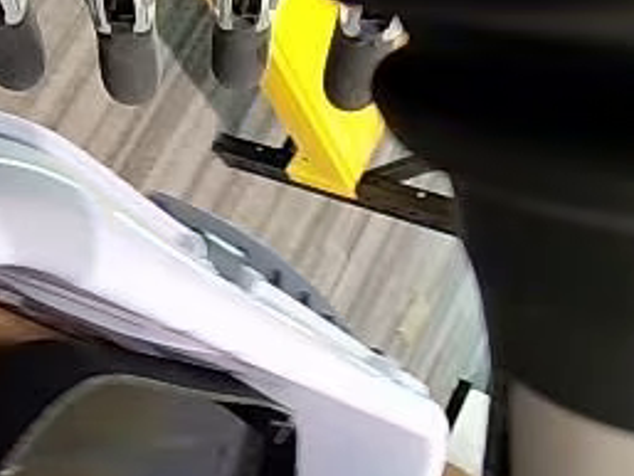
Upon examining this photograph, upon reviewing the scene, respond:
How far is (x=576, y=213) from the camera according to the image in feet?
0.212

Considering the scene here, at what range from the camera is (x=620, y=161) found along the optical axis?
0.201 feet

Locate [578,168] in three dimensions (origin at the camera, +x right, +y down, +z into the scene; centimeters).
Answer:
(1.9, -0.5, 6.3)

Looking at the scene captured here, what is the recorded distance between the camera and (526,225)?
68 millimetres

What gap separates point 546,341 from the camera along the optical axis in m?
0.072

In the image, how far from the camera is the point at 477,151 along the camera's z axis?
0.224ft

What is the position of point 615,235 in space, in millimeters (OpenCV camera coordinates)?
(22, 0, 64)

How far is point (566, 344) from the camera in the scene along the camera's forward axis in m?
0.071

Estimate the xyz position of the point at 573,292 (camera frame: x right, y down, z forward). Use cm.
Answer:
(2.0, 0.4, 6.8)

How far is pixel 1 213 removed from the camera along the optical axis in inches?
5.25

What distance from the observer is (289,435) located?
0.391 m

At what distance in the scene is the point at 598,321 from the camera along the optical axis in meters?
0.068
